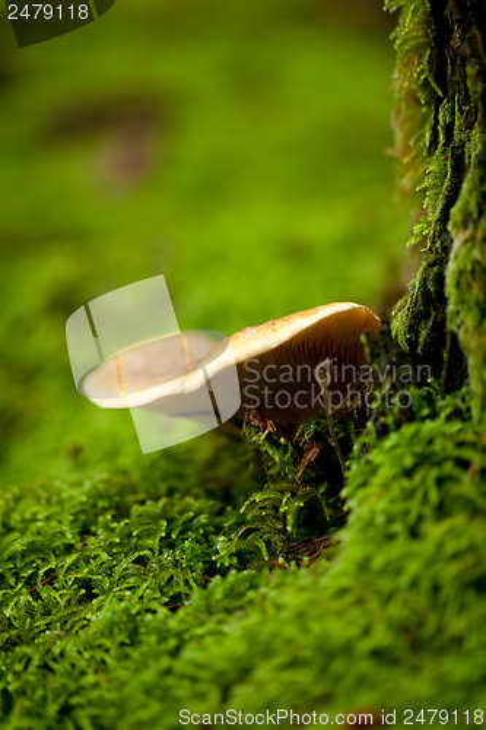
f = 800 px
depth of the mushroom @ (259, 364)
I need it in cm. A rough figure will do. Return JSON.
=> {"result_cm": 20}
depth of point (237, 584)
I need it in cm. A rough figure will do. Return JSON.
=> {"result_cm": 18}
depth of point (377, 587)
I need it in cm. A rough figure will do. Return JSON.
=> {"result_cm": 15}
depth of point (482, 97)
I need it in cm. A rough figure will do. Return JSON.
=> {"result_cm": 17}
depth of point (333, 600)
I need it in cm. A rough figure will do. Return JSON.
=> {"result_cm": 15}
How far would I have to move to get from the mushroom @ (259, 364) to point (482, 97) in a straight line (cm)? A rough figure will do. Return JSON.
=> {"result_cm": 8}
Any idea how far point (237, 584) is from point (333, 600) (cm)? A rough figure will do. Return JSON.
=> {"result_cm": 3}
